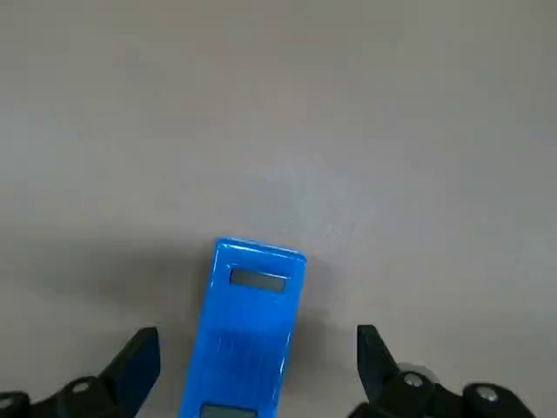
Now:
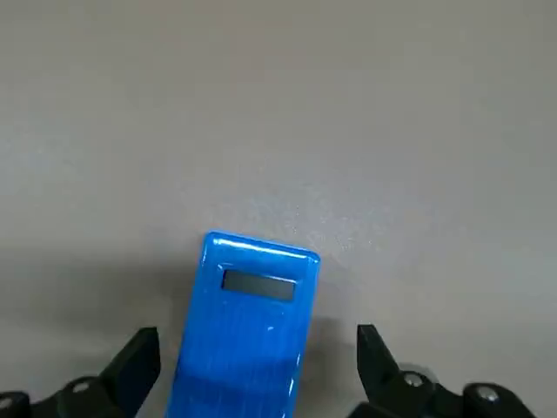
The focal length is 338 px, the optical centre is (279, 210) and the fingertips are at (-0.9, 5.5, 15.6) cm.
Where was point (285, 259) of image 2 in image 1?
[279, 260]
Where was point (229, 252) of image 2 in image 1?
[236, 254]
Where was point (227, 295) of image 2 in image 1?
[233, 288]
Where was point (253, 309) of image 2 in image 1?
[254, 299]
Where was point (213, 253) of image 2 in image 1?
[223, 256]
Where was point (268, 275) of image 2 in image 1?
[265, 273]
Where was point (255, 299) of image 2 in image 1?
[255, 290]
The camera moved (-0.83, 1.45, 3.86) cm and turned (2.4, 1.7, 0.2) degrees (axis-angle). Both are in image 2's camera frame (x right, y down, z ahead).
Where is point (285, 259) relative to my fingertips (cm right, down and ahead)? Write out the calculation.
Match in image 1: (279, 260)
Lens distortion: small
Corrected for the turn = (279, 260) rotated by (-2.4, -1.7, -0.2) degrees = (269, 275)
Shift in x = 269 - 285 = -16 px
Pixels from centre = 269 - 279 = -10 px
Depth = (focal length * move right - pixels from centre * move ahead) / shift = (338 * (-0.83) - (-10) * 3.86) / (-16) = (-280.54 - (-38.6)) / (-16) = -241.94 / (-16) = 15.1 cm
Right of the camera = (x - centre x) * depth / focal length = (285 - 279) * 15.1 / 338 = 0.3 cm
Down from the camera = (y - centre y) * depth / focal length = (259 - 210) * 15.1 / 338 = 2.2 cm
From the fingertips = (right, down, depth) - fingertips = (0.3, 2.2, 15.1) - (-0.9, 5.5, 15.6) = (1.2, -3.3, -0.5) cm
Between the fingers? no
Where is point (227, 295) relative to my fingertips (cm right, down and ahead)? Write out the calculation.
Match in image 1: (233, 288)
Lens distortion: small
Corrected for the turn = (233, 288) rotated by (-2.4, -1.7, -0.2) degrees = (222, 304)
Shift in y = 304 - 295 = 9 px, too small to triangulate
Depth by eye: about 14.0 cm
Right of the camera = (x - centre x) * depth / focal length = (227 - 279) * 14.0 / 338 = -2.2 cm
Down from the camera = (y - centre y) * depth / focal length = (295 - 210) * 14.0 / 338 = 3.5 cm
From the fingertips = (right, down, depth) - fingertips = (-2.2, 3.5, 14.0) - (-0.9, 5.5, 15.6) = (-1.3, -2.0, -1.6) cm
Between the fingers? no
